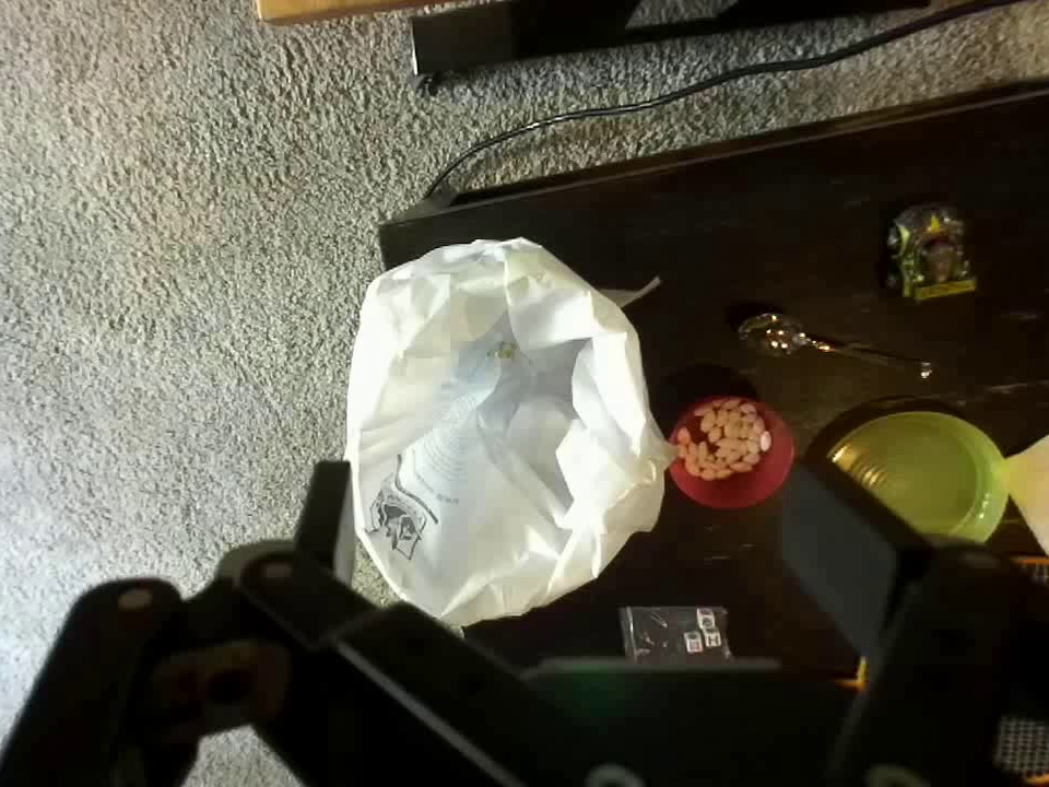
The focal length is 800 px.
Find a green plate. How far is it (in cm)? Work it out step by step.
Position in the image: (922, 460)
Edges: (873, 420), (999, 521)
Span in pixels = sqrt((999 - 873)**2 + (521 - 420)**2) = 161 px
Actual span ~ 16.9 cm
Distance = focal length * actual span / span in pixels = 800 * 16.9 / 161 = 84.0 cm
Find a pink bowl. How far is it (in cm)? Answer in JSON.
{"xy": [733, 493], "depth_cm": 86.4}
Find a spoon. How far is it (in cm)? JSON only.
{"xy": [771, 331], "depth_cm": 80.3}
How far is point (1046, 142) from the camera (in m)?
0.71
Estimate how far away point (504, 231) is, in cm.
82.6
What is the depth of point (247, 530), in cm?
148.0
